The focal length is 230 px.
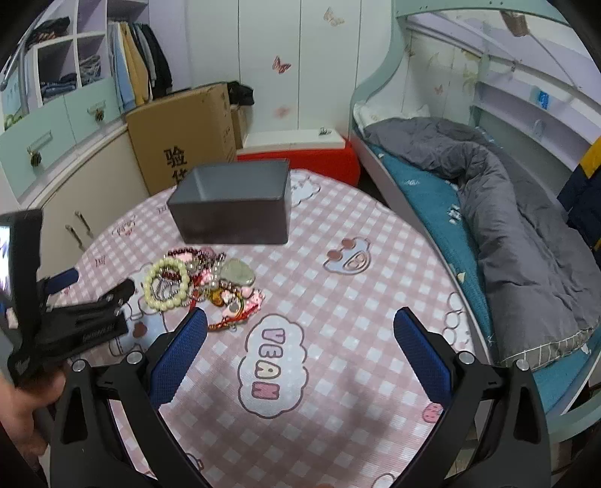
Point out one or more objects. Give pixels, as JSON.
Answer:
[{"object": "grey quilt", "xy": [526, 210]}]

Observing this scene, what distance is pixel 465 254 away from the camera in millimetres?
624

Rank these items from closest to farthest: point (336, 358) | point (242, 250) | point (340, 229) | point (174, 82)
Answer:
point (336, 358)
point (242, 250)
point (340, 229)
point (174, 82)

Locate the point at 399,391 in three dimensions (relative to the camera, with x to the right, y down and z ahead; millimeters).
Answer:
(86, 125, 156)

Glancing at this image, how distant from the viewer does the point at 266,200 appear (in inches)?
9.22

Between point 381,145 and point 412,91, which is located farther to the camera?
point 412,91

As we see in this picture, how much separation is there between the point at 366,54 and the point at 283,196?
1.59m

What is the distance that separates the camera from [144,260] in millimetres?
265

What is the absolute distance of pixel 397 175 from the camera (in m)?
0.99

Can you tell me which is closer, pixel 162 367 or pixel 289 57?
pixel 162 367

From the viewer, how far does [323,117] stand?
4.850 ft

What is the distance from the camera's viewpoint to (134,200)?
2.920 ft

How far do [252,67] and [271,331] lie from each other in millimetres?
1599

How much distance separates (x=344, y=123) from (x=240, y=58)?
0.88 m

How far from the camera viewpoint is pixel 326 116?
1472mm

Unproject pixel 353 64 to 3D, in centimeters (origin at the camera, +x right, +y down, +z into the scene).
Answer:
(36.5, -121.8, 119.0)

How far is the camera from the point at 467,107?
52.39 inches

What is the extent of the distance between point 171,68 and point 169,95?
19.9 centimetres
